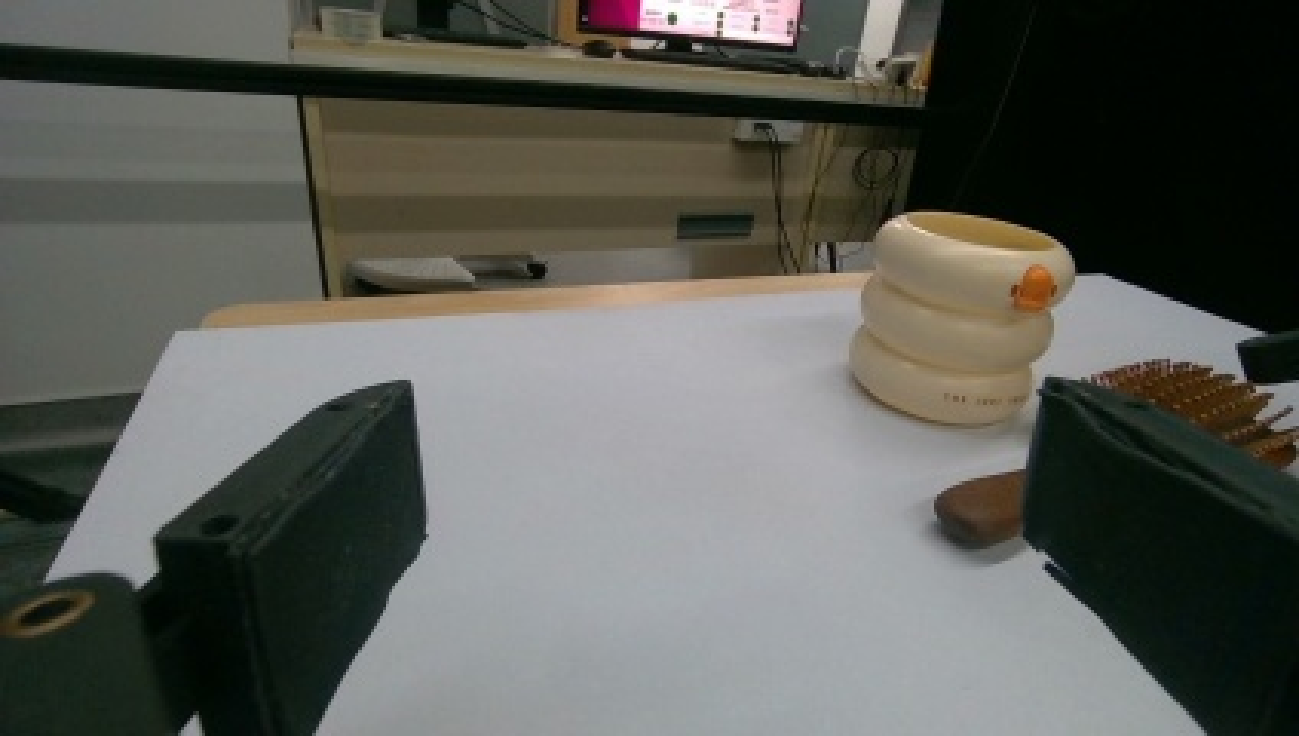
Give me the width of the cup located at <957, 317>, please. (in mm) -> About 98 mm, judging by the image.
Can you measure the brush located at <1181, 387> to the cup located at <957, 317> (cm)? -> roughly 11.4 cm
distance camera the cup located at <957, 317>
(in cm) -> Estimated at 33.9 cm.
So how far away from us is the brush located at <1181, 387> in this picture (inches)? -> That's 13.0 in.
